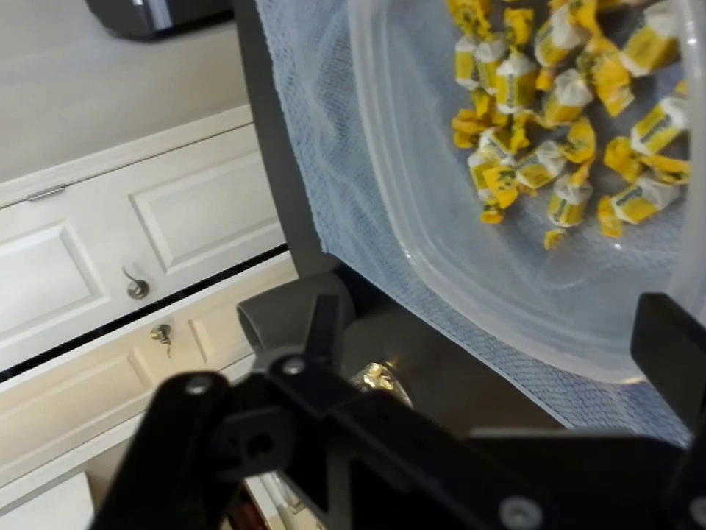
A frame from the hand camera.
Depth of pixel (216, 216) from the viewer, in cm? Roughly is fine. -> 194 cm.
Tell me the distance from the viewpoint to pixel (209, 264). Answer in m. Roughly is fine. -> 1.97 m.
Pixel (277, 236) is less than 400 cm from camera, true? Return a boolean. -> True
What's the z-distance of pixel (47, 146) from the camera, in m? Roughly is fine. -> 1.70 m.
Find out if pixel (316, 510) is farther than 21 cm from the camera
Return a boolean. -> False
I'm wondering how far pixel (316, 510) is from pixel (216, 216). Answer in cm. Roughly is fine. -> 190 cm.
